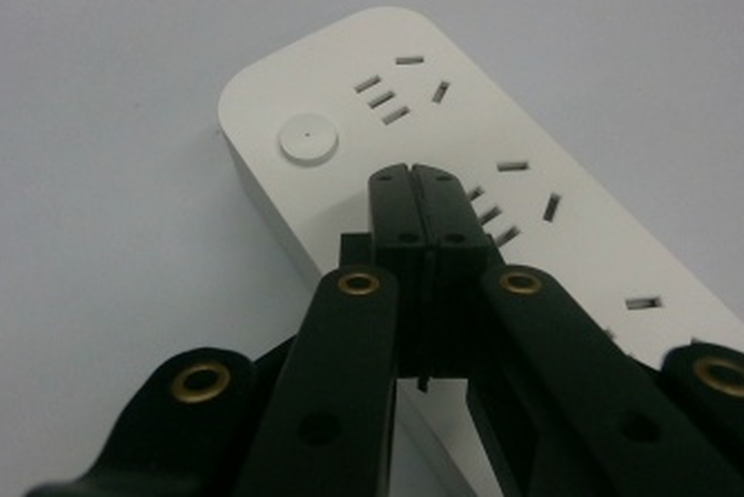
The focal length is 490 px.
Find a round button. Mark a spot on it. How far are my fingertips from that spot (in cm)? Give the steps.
Where the fingertips would meet: pixel (419, 242), depth: about 11.2 cm
Round button: pixel (308, 141), depth: about 11.7 cm
Forward = object depth - fingertip depth = 11.7 - 11.2 = 0.5 cm
Right of the fingertips: about -2.6 cm
Down from the fingertips: about -2.4 cm
Total distance = sqrt(forward^2 + right^2 + down^2) = sqrt(0.5^2 + (-2.6)^2 + (-2.4)^2) = 3.6 cm
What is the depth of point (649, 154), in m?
0.159
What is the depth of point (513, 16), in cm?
18.8
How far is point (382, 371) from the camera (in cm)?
5.9
